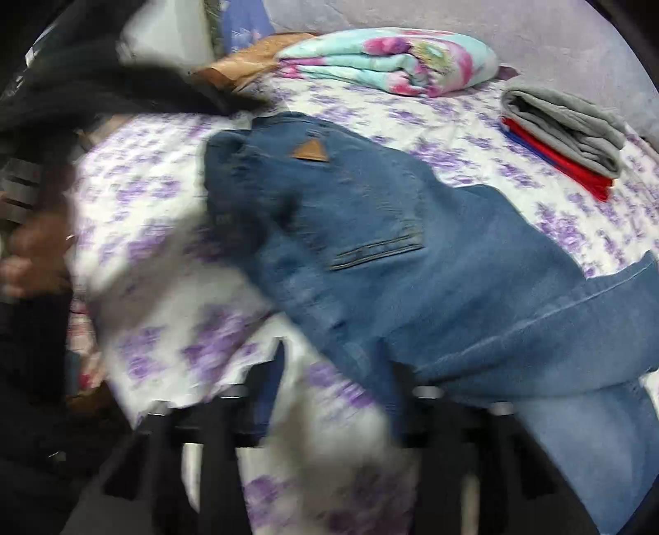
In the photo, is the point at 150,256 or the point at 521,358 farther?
the point at 150,256

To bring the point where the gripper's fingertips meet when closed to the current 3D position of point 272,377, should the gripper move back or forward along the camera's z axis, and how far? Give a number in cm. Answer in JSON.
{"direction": "back", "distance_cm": 3.4}

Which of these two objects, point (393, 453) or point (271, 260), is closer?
point (393, 453)

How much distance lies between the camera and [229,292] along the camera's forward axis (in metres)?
0.158

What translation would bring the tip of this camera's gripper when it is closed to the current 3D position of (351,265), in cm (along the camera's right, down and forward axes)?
(1.0, -4.4, 0.9)

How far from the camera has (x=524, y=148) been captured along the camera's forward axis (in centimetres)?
25.5

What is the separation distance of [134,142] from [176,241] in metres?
0.493

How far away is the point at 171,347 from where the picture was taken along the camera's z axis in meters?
0.142

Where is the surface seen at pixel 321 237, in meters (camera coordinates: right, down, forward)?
(-0.006, -0.024, 0.145)

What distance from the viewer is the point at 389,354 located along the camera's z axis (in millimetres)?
122

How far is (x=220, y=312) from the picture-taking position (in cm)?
15.2

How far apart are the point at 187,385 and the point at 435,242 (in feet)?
0.571

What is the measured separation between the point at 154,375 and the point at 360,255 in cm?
15.6

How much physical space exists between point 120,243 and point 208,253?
0.138m

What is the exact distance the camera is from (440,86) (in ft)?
0.986

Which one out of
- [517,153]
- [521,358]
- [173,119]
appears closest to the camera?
[521,358]

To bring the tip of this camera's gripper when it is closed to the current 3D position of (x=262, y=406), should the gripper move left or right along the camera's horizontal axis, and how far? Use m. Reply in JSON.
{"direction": "left", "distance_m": 0.026}

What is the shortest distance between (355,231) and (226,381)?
0.117m

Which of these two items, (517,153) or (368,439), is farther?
(517,153)

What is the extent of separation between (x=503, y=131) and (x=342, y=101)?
257mm

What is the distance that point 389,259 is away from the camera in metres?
0.136

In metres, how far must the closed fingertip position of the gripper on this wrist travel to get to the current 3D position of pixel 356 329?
0.016

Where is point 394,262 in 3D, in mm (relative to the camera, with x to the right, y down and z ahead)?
(34, -9, 136)

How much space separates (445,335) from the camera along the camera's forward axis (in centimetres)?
12.3

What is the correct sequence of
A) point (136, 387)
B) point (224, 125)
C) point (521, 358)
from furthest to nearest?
point (224, 125) > point (136, 387) > point (521, 358)

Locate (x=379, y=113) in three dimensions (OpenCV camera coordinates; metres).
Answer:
(0.065, -0.222, 0.284)

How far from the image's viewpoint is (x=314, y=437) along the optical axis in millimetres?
115
